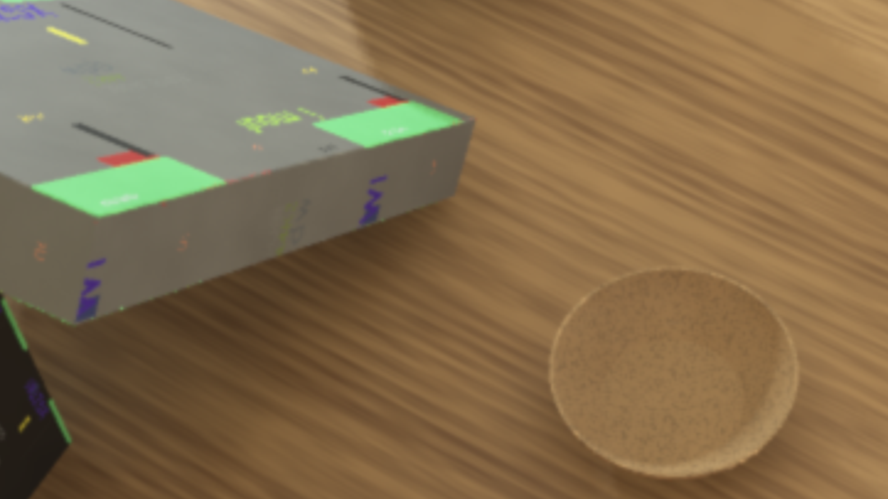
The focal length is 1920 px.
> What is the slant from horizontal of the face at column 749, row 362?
41 deg.
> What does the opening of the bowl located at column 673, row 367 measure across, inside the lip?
3.2 inches.
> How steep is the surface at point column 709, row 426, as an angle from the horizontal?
0 deg.
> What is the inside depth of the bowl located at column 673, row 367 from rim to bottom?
0.8 inches.
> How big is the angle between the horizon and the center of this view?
54 deg.
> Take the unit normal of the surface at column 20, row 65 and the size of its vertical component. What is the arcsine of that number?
49 deg.
